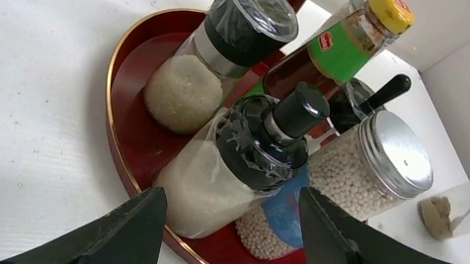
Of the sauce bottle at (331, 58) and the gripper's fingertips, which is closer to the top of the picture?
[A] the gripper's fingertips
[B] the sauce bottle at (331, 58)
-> [B] the sauce bottle at (331, 58)
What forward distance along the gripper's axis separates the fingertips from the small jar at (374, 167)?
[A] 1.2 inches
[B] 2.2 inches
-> [B] 2.2 inches
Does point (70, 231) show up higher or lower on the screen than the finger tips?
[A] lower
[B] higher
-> [A] lower
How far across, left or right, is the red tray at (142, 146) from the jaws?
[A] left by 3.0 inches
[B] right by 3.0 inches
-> [A] left by 3.0 inches
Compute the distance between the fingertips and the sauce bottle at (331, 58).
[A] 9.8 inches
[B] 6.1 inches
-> [B] 6.1 inches
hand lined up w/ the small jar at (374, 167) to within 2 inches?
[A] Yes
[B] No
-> [B] No
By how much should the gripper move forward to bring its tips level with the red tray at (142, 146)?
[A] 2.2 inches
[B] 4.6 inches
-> [B] 4.6 inches
